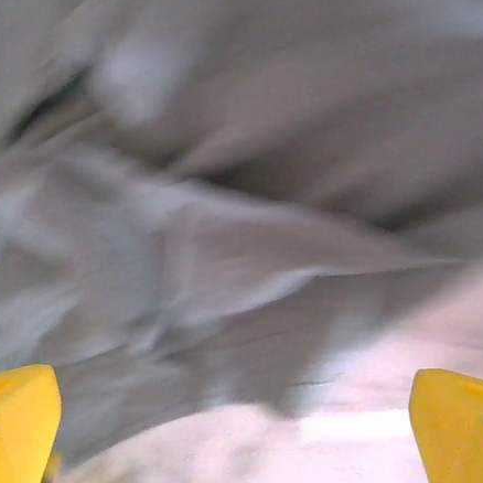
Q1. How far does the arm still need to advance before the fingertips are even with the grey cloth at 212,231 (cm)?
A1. 21.5 cm

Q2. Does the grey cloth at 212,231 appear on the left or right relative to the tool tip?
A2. Left

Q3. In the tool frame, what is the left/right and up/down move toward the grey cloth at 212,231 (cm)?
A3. 1.8 cm left and 6.6 cm down

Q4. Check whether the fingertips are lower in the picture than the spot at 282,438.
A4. No

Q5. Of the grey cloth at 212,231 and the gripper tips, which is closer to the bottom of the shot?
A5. The gripper tips

